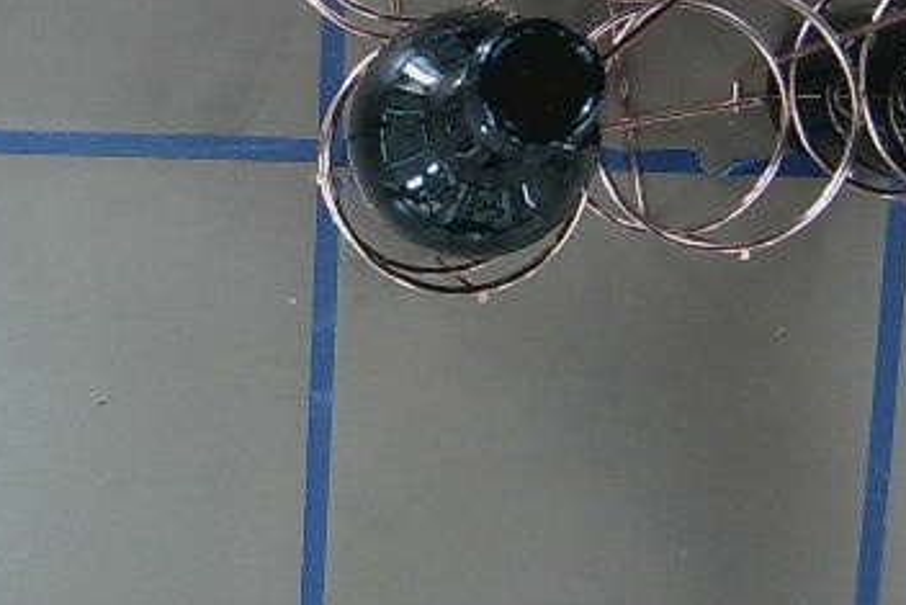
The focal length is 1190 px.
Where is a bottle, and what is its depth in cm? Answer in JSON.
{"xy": [477, 111], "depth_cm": 24.0}
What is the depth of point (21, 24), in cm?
48.7
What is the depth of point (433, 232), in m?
0.333
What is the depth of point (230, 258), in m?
0.496
